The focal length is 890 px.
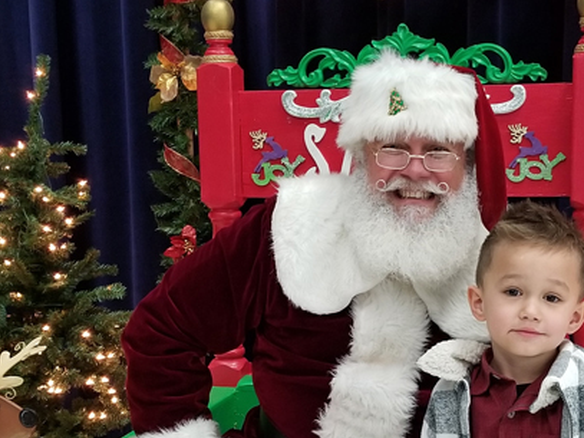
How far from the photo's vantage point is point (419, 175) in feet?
5.40

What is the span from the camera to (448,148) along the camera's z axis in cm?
168

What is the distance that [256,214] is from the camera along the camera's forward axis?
6.13 ft

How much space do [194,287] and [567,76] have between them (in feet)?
4.49

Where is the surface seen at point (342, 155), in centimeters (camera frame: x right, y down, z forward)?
(13, -16, 230)

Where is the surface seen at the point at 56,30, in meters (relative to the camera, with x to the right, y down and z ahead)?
(-0.78, -0.62, 3.20)

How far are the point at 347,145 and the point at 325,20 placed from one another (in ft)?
3.69

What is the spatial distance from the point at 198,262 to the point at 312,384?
0.35m

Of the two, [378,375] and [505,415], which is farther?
[378,375]

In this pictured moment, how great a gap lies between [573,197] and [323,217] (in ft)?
2.23

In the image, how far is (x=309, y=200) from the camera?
1800 mm

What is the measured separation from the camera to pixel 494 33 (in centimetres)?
262

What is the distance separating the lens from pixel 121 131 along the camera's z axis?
3.19 meters

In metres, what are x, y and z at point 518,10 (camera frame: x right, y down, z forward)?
(0.65, -0.59, 2.58)

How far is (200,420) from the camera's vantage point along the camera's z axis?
175cm

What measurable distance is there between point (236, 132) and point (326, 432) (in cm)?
93

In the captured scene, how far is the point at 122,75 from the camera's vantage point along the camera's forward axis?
316cm

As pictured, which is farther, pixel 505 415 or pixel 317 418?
pixel 317 418

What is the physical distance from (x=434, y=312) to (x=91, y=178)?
183 centimetres

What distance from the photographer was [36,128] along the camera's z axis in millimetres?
2815

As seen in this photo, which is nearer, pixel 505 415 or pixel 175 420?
pixel 505 415
